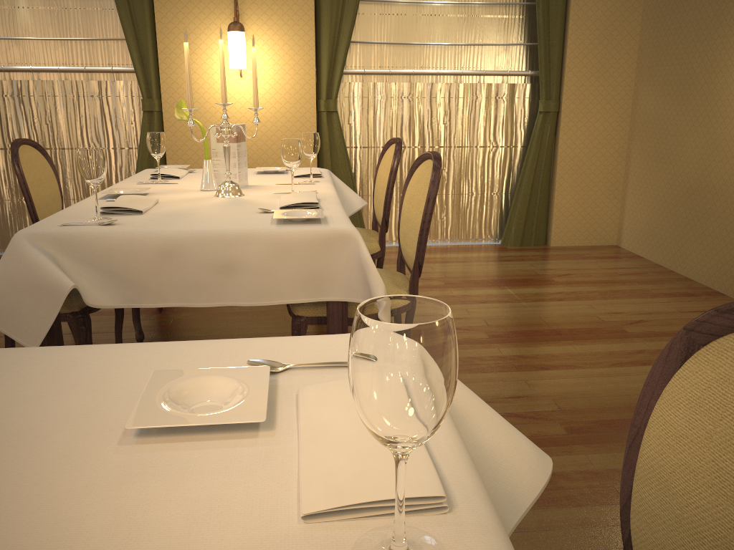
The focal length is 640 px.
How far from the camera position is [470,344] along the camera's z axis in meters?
3.06

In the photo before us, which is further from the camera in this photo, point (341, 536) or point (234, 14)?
point (234, 14)

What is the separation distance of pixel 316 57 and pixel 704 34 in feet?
8.36

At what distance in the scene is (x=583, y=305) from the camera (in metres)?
3.64

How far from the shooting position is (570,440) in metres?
2.20

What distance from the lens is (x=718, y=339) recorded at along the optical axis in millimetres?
729

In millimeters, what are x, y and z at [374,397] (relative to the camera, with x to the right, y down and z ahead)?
(6, 92, 473)

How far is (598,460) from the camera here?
6.83ft

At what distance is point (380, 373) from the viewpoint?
1.52 feet

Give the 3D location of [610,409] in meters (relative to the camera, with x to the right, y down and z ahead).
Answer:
(0.93, 0.51, 2.42)

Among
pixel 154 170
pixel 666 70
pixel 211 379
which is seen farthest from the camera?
pixel 666 70

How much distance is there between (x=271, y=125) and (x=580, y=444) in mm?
3260

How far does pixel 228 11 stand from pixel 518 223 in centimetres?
265

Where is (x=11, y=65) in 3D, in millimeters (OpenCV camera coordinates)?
(-2518, -1486, 4506)

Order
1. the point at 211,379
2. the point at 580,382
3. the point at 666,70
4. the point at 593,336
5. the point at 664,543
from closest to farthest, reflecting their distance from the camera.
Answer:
1. the point at 664,543
2. the point at 211,379
3. the point at 580,382
4. the point at 593,336
5. the point at 666,70

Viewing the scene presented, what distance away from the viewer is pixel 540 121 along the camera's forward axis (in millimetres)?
4840

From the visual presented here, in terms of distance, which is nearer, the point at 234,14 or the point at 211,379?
the point at 211,379

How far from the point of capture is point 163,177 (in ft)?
10.2

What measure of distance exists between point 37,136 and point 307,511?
4.79 m

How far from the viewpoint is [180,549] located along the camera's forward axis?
56 centimetres

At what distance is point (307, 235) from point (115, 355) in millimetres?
1035

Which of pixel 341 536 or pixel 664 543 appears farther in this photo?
pixel 664 543

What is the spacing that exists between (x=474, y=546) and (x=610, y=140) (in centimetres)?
487
